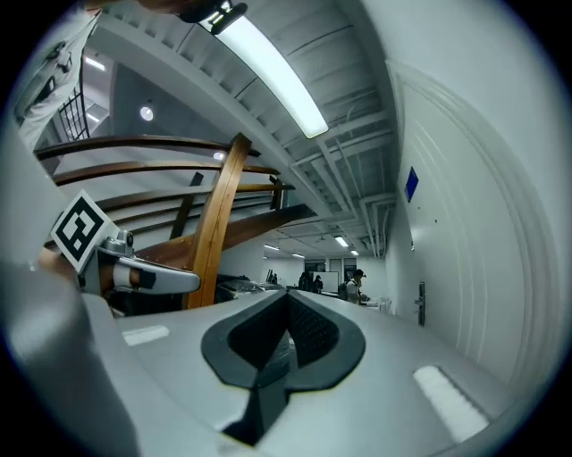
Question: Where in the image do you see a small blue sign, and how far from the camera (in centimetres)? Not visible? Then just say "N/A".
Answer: (x=410, y=183), 71.7 centimetres

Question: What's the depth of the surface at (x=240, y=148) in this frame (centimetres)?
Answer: Roughly 99.9 centimetres.

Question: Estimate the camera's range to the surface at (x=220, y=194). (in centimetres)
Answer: Roughly 80.8 centimetres.

